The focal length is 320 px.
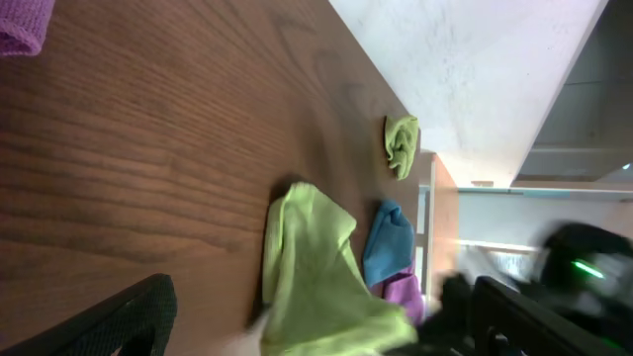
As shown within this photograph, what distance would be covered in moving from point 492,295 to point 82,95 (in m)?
0.224

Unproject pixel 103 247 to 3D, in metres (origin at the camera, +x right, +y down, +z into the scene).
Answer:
(-0.134, 0.043, 0.198)

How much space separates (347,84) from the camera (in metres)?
0.539

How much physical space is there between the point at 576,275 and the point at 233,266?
0.966ft

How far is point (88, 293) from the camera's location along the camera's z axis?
0.191 metres

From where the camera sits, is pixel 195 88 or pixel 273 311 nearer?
pixel 195 88

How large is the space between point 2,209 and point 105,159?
0.054 m

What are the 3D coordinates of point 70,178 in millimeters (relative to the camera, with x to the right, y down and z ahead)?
(-141, 0, 181)

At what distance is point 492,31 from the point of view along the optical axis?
550 millimetres

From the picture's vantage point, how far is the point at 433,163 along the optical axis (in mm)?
1417

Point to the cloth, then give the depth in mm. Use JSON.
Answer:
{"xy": [308, 267], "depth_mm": 362}

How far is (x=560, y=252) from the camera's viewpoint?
0.268m

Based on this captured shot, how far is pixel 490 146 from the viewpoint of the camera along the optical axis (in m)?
1.282

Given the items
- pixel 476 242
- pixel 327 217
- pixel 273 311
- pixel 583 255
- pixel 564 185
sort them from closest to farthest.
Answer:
pixel 583 255 < pixel 273 311 < pixel 327 217 < pixel 564 185 < pixel 476 242

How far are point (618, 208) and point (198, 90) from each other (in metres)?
3.537

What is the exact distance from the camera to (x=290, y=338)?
0.307 meters

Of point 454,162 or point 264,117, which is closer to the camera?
point 264,117

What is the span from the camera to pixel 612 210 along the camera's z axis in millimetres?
2668
